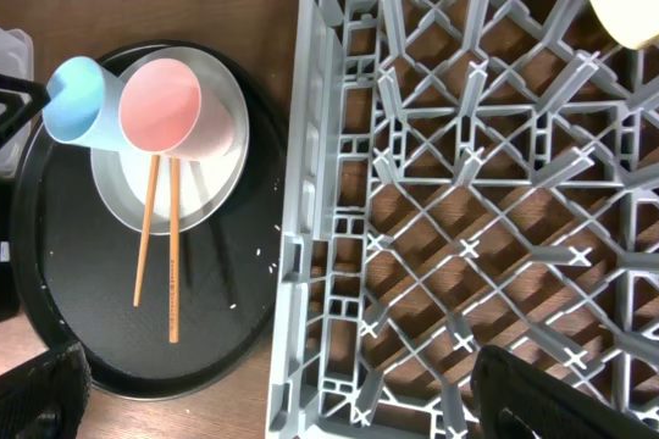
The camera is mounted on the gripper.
* **fingertip-to-pink cup seen at (173, 116) lateral offset (centimetres; use signs: + is right):** -8.9
* **approach-axis distance from fingertips to the round black tray seen at (73, 254) (centimetres):** 31.9
* **the round black tray seen at (73, 254) lateral offset from the gripper axis (centimetres; positive means right):** -23.1
* **L/R of the blue cup seen at (84, 87) w.r.t. gripper:** left
* **fingertip distance (the glossy grey-white plate seen at (120, 170)) (centimetres):** 38.4
* **axial distance tip to the blue cup seen at (84, 87) (centimetres):** 32.1
* **the pink cup seen at (173, 116) offset from fingertips along pointing direction (centimetres):** 27.7
